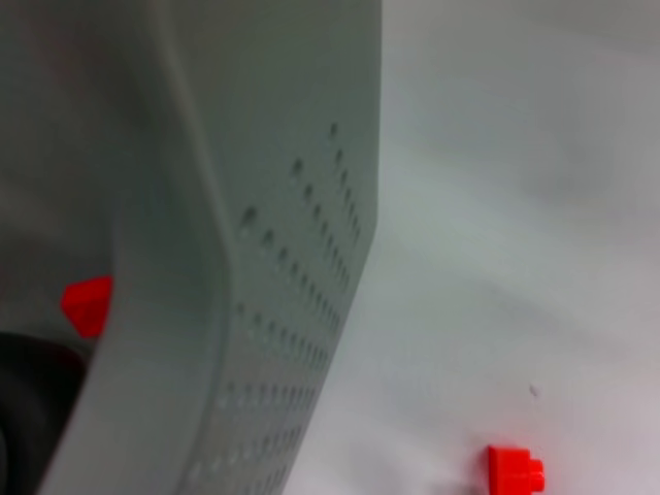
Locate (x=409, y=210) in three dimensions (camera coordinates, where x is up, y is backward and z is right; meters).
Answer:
(0.013, -0.208, 0.029)

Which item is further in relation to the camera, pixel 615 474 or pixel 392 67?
pixel 392 67

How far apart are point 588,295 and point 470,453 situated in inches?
2.39

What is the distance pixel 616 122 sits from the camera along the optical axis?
0.206m

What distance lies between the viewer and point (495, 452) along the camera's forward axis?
0.181m

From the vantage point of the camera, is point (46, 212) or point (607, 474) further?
point (46, 212)

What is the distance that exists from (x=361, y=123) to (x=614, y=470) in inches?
5.40

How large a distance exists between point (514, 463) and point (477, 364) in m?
0.031

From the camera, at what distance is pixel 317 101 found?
8.2 cm

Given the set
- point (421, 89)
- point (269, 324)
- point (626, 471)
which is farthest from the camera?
point (421, 89)

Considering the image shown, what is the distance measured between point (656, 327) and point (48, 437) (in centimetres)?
17.4

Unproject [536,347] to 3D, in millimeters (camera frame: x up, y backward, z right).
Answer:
(-30, -195, 66)

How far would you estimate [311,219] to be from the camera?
10.0cm

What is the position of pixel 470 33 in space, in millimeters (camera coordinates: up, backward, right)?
(75, -218, 51)

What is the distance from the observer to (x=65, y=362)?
0.575ft

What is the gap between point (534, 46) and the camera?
214 millimetres

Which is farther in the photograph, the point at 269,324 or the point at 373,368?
the point at 373,368

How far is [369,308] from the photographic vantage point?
0.203 m

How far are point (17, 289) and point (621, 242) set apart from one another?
19.9 centimetres

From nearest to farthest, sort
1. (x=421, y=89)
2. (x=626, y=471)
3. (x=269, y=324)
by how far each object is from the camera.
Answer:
(x=269, y=324) < (x=626, y=471) < (x=421, y=89)

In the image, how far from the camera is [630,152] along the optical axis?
204 millimetres

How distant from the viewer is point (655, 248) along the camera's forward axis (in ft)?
0.646

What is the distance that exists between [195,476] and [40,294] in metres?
0.150
